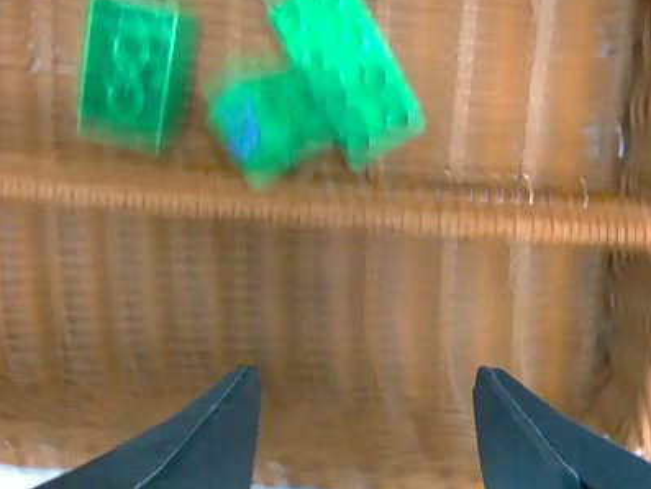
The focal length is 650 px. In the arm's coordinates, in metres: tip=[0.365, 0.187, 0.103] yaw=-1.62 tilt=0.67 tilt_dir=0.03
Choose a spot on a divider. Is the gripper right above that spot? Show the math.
Divider: at (268, 199)
Going straight down, the gripper lands at: (385, 290)
Error right in the picture ≈ -0.033 m
Error up in the picture ≈ 0.038 m
Picture right, in the arm's axes = (cos(yaw), sin(yaw)) = (cos(-1.62), sin(-1.62)) = (-0.049, -0.999)
Picture up, in the arm's axes = (-sin(yaw), cos(yaw)) = (0.999, -0.049)
Move = error right × picture right + error up × picture up = -0.033 × (-0.049, -0.999) + 0.038 × (0.999, -0.049) = (0.040, 0.031) m
New position = tip + move = (0.365, 0.187) + (0.040, 0.031) = (0.405, 0.218) m
Length of the move = √(0.040² + 0.031²) = 0.051 m
Lined up (within 0.02 m)? 0.051 ≥ 0.02, so no
